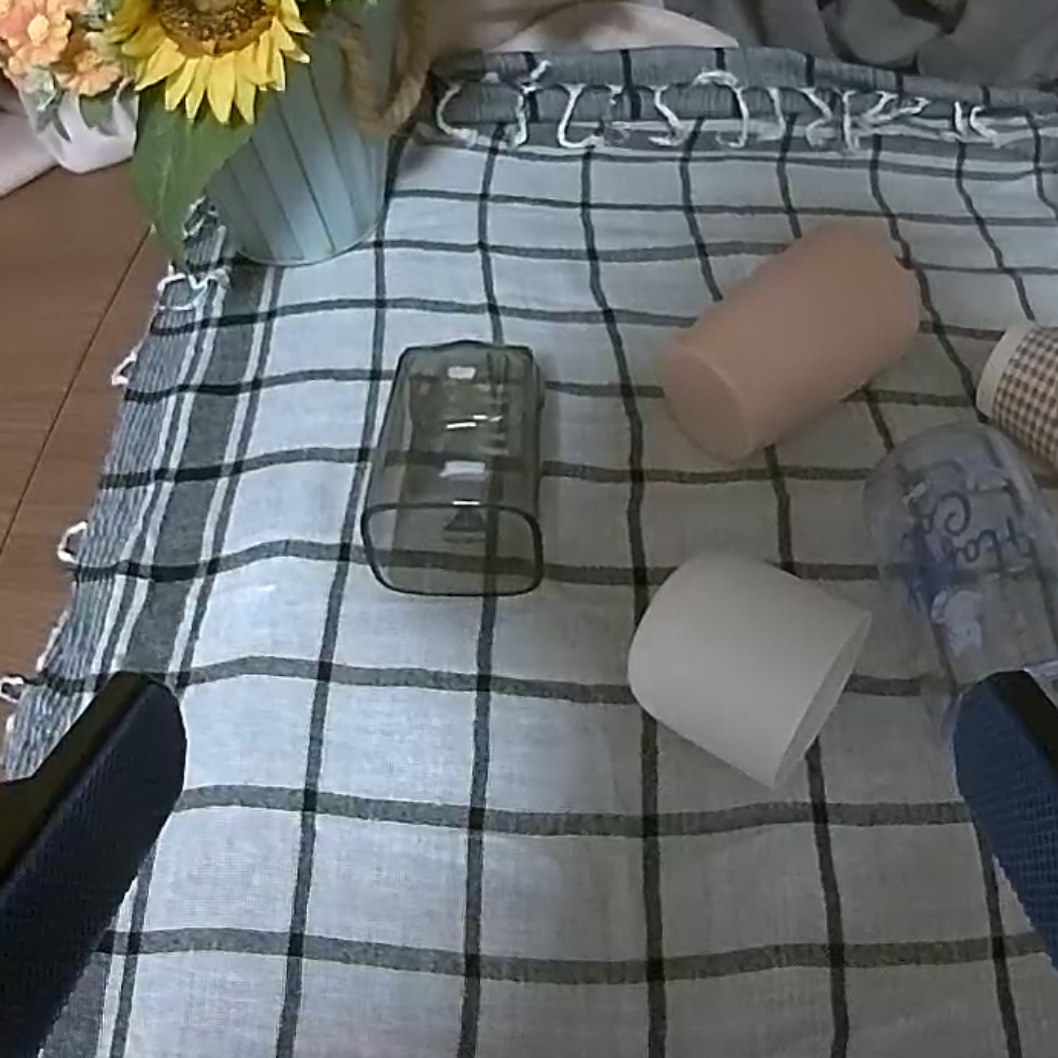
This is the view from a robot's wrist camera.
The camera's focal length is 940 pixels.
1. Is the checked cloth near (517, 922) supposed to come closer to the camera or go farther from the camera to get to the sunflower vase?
Farther
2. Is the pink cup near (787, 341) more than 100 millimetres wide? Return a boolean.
False
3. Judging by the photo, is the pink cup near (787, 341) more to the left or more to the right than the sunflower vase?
Right
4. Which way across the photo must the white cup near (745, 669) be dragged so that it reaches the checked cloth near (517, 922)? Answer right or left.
Left
